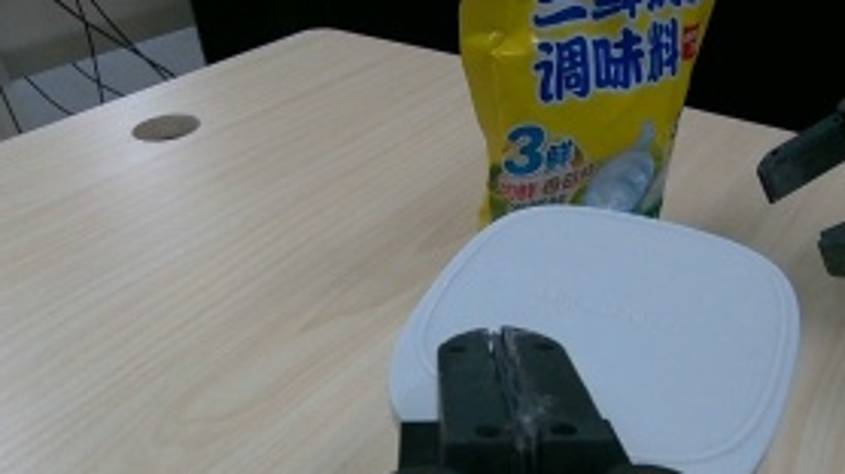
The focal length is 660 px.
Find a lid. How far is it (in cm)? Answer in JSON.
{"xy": [664, 305], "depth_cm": 13.8}
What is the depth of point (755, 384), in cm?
11.1
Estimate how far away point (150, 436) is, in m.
0.268
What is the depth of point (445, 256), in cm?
36.5
